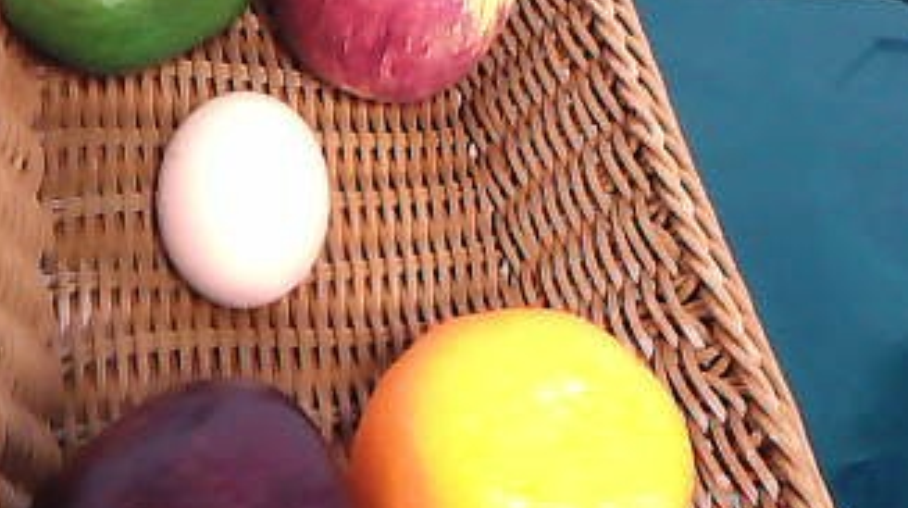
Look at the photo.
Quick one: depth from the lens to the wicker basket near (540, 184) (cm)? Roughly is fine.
36 cm
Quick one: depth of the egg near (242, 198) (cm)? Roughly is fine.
31 cm
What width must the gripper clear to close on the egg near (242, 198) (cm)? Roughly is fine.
4 cm
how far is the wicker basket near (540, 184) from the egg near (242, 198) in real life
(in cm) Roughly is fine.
10 cm
